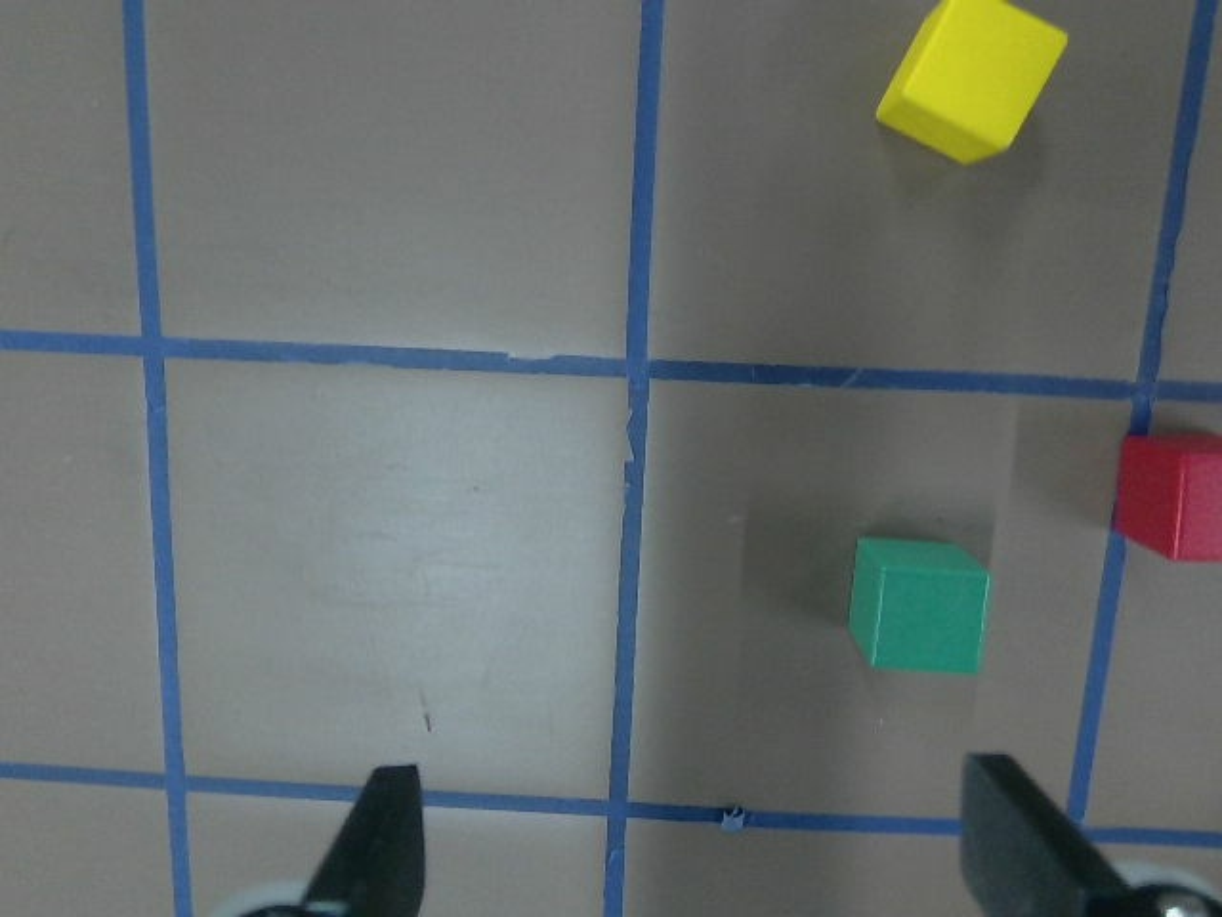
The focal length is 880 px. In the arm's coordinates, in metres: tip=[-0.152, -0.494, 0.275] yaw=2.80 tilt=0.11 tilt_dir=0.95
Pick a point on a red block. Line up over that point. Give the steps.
Red block: at (1169, 505)
Spot straight below the gripper: (658, 459)
Error right in the image ≈ 0.226 m
Error up in the image ≈ -0.011 m
Image right, in the arm's axes = (cos(yaw), sin(yaw)) = (cos(2.80), sin(2.80)) = (-0.942, 0.335)
Image up, in the arm's axes = (-sin(yaw), cos(yaw)) = (-0.335, -0.942)
Move = error right * image right + error up * image up = 0.226 * (-0.942, 0.335) + (-0.011) * (-0.335, -0.942) = (-0.209, 0.086) m
Goal = tip + move = (-0.152, -0.494) + (-0.209, 0.086) = (-0.361, -0.408) m
Length of the move = sqrt((-0.209)^2 + 0.086^2) = 0.226 m
Lined up before the move (within 0.02 m)? 0.226 >= 0.02, so no
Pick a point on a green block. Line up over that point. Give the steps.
Green block: at (919, 610)
Spot straight below the gripper: (658, 459)
Error right in the image ≈ 0.118 m
Error up in the image ≈ -0.061 m
Image right, in the arm's axes = (cos(yaw), sin(yaw)) = (cos(2.80), sin(2.80)) = (-0.942, 0.335)
Image up, in the arm's axes = (-sin(yaw), cos(yaw)) = (-0.335, -0.942)
Move = error right * image right + error up * image up = 0.118 * (-0.942, 0.335) + (-0.061) * (-0.335, -0.942) = (-0.091, 0.097) m
Goal = tip + move = (-0.152, -0.494) + (-0.091, 0.097) = (-0.243, -0.397) m
Length of the move = sqrt((-0.091)^2 + 0.097^2) = 0.133 m
Lined up before the move (within 0.02 m)? 0.133 >= 0.02, so no
